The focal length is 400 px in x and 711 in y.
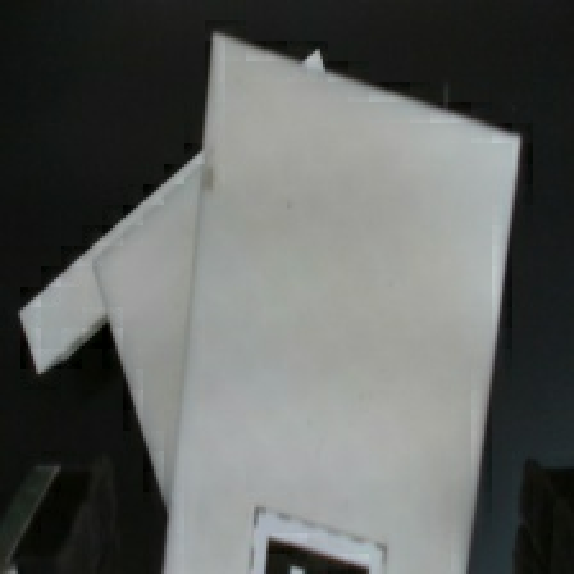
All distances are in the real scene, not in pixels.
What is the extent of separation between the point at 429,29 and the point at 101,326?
0.684 feet

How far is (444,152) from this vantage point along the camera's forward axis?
74 mm

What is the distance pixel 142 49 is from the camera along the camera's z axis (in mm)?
234

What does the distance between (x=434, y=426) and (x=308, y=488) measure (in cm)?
2.5

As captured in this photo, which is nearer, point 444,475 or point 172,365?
point 444,475

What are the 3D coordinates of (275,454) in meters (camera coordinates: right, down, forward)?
(-0.003, 0.018, 0.076)

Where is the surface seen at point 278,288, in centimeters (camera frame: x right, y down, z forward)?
(-0.2, 0.1, 7.5)

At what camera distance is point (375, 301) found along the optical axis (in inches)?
2.97

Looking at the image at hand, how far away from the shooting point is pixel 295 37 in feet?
0.778

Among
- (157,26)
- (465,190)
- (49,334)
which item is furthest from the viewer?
(157,26)

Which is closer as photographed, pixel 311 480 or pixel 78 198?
pixel 311 480

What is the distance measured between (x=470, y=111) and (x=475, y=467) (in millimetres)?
196

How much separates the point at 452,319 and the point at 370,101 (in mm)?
27

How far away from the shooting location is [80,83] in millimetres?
233

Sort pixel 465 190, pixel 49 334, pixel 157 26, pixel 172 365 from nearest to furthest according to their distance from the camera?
pixel 465 190, pixel 172 365, pixel 49 334, pixel 157 26

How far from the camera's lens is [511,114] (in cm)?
24.4

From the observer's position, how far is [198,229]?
0.074 m

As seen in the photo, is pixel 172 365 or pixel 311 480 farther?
pixel 172 365

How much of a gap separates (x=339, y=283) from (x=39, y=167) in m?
0.224

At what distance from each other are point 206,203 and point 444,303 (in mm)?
45

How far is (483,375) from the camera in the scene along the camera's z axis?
77 mm

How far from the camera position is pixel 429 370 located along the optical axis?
7.6 cm

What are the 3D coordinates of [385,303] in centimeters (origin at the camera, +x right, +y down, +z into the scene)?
(1.8, 0.2, 7.5)
